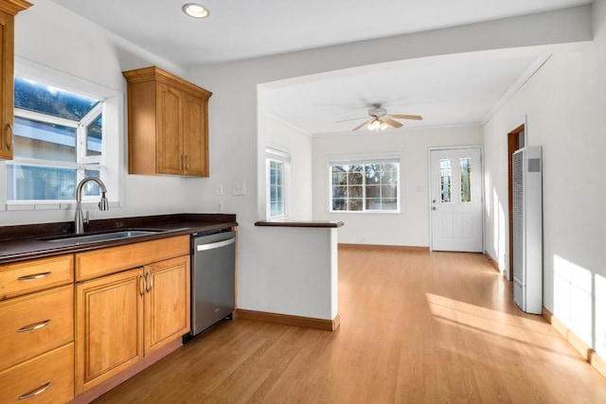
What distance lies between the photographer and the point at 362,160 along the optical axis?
23.0 feet

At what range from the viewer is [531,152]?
3.24 meters

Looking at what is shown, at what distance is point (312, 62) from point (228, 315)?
7.88 ft

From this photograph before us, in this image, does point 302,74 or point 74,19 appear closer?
point 74,19

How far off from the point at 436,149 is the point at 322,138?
2329 millimetres

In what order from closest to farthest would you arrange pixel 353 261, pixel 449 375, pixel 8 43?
pixel 8 43, pixel 449 375, pixel 353 261

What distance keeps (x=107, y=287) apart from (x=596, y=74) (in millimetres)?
3356

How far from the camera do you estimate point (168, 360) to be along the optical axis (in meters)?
2.36

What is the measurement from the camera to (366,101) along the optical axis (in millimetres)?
4762

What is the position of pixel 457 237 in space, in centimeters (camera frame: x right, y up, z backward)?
(295, -67, -642)

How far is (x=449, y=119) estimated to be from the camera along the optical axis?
593 cm

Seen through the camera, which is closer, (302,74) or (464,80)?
(302,74)

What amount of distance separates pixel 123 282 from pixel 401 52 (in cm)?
261

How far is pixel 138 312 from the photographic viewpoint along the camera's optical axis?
212 cm

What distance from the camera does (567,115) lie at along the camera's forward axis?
2.65 m

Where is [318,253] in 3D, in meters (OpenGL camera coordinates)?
(0.13, -0.44, -2.89)

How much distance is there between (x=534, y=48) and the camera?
8.04 ft

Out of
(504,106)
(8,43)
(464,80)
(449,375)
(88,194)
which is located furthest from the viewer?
(504,106)

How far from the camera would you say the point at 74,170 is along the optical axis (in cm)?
256

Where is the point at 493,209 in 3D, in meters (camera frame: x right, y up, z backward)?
(3.03, -0.12, -5.34)

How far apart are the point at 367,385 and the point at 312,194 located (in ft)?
18.1

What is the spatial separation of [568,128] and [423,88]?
186 cm
